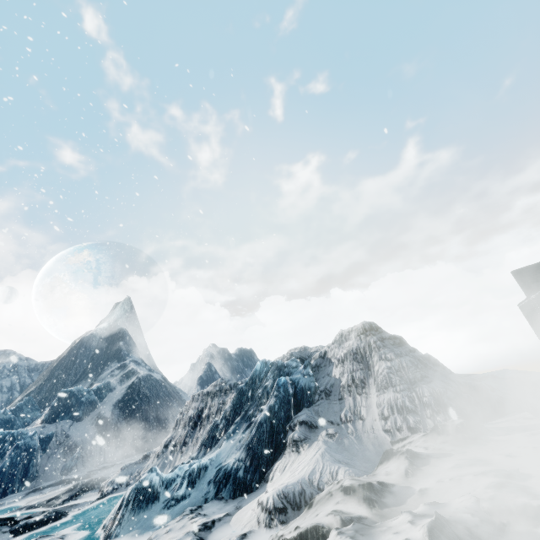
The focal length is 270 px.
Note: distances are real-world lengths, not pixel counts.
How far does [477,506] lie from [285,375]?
11.8 meters

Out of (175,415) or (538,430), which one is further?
(175,415)

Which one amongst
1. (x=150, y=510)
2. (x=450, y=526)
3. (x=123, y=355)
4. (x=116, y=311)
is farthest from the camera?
(x=116, y=311)

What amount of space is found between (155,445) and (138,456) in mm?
2631

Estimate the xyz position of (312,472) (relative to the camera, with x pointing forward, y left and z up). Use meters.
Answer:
(8.32, -1.31, -6.23)

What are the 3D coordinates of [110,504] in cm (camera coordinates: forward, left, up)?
(1445, 855, -1253)

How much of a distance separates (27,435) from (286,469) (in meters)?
36.4

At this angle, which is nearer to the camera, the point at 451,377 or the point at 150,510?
the point at 150,510

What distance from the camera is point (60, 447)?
102ft

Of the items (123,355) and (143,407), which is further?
(123,355)

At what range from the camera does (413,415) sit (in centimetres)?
948

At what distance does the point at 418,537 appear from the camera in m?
3.12

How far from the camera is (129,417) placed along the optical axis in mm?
36156

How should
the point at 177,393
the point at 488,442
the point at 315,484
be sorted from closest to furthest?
the point at 488,442 < the point at 315,484 < the point at 177,393

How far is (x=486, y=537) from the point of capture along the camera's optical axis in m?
3.37

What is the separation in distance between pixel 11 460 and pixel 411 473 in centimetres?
3838

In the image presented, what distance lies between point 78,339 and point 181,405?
3446cm

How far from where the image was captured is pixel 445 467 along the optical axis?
5.69m

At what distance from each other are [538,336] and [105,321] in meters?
76.6

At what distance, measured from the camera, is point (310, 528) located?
14.8 feet

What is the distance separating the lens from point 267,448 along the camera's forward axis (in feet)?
36.0

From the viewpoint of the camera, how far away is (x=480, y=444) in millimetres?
6473

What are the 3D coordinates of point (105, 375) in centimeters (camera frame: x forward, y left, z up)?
(4656, 2845, -1812)
